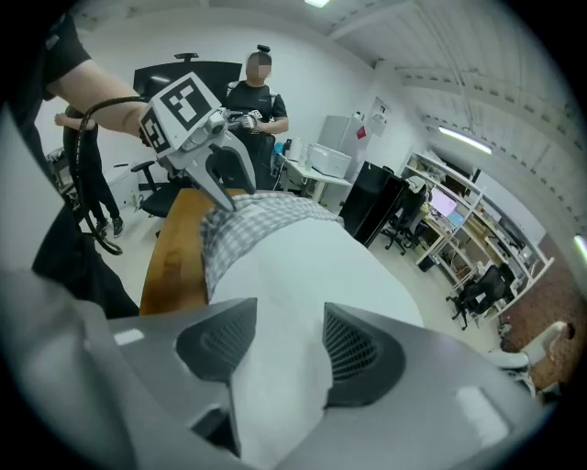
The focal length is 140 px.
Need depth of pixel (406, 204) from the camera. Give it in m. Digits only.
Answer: 1.66
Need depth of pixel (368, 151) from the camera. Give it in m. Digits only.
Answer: 2.09
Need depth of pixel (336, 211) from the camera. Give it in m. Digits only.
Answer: 2.38
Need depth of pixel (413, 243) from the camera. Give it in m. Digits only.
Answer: 2.18
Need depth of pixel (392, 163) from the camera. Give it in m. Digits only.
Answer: 2.50
